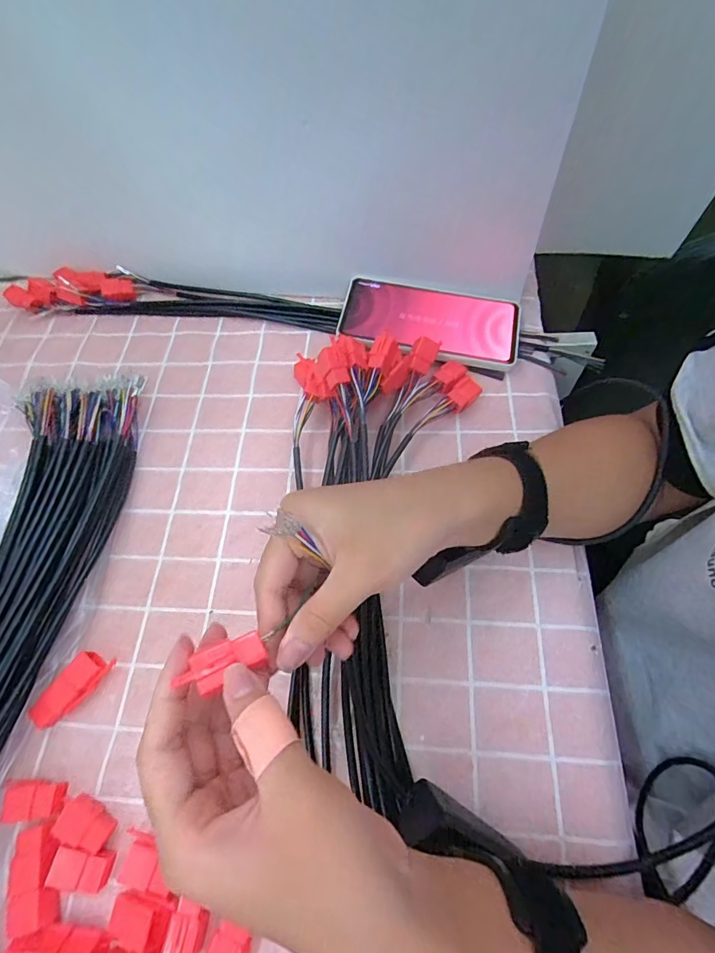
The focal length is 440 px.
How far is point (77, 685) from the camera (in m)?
0.295
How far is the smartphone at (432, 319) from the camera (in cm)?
41.6
